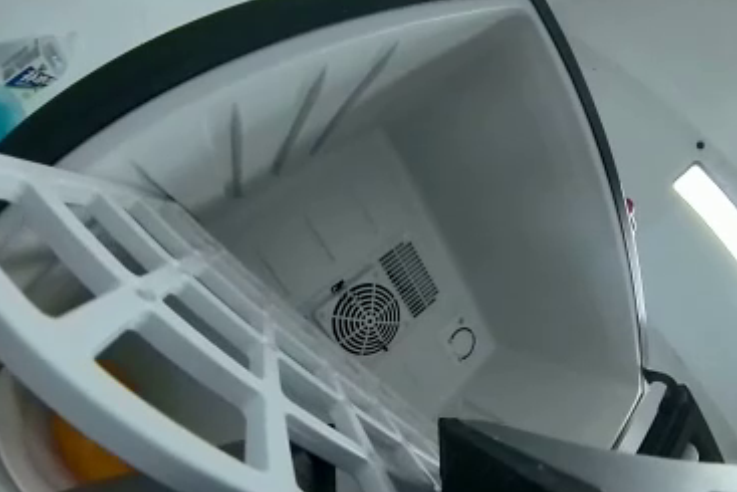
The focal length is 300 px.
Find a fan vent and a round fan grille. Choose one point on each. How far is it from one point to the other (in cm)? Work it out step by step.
Fan vent: at (404, 264), depth ≈ 35.5 cm
Round fan grille: at (364, 318), depth ≈ 33.9 cm
Difference across the image ≈ 7.7 cm
Depth difference = 35.5 - 33.9 = 1.6 cm
Total distance = √(difference across the image² + depth difference²) = √(7.7² + 1.6²) = 7.9 cm
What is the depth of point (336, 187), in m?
0.32
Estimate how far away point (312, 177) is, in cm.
30.6
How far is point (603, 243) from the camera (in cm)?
21.4
